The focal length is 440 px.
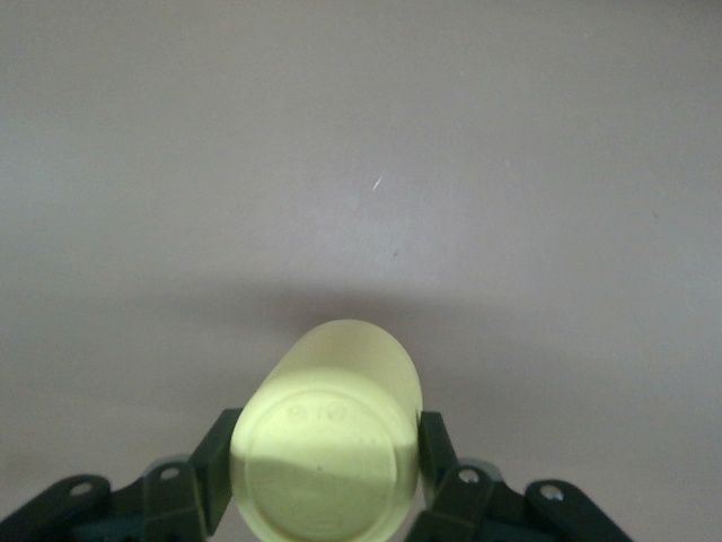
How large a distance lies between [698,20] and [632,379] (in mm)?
258

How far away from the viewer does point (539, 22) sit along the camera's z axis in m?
0.306

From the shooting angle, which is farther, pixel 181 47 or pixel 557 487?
pixel 181 47

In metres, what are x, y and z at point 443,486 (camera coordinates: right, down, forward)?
(0.020, 0.054, 0.109)

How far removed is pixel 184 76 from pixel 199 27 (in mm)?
36

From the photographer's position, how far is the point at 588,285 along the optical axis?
31.1cm

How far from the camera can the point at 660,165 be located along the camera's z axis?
30.8cm

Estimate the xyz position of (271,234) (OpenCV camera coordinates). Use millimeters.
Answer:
(-66, -27, 310)

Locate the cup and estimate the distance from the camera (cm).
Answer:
[327,435], 12.4 cm

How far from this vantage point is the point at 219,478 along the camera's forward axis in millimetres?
126

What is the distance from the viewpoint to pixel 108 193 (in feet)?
1.018

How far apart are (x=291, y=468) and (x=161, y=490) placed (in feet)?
0.112

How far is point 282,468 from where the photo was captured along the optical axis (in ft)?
0.408

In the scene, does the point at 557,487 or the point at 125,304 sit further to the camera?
the point at 125,304

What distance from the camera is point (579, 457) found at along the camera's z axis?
0.314 metres

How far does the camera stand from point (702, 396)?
312 mm

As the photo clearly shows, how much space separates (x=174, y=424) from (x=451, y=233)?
0.796ft
